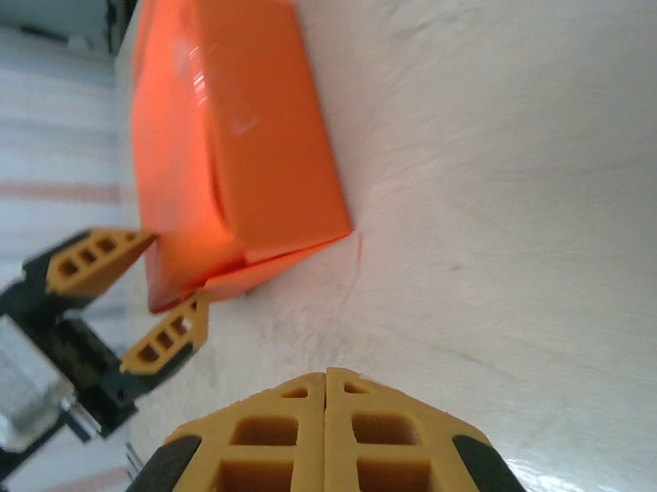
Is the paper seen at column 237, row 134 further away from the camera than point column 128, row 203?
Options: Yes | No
No
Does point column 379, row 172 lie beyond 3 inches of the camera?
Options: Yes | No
Yes
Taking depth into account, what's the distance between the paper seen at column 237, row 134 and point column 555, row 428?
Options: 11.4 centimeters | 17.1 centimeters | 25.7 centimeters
17.1 centimeters
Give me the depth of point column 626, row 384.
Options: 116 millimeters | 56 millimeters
116 millimeters
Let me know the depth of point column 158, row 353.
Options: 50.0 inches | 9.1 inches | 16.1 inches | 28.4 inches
9.1 inches
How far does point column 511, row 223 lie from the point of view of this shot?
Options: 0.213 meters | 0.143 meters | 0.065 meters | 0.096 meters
0.143 meters
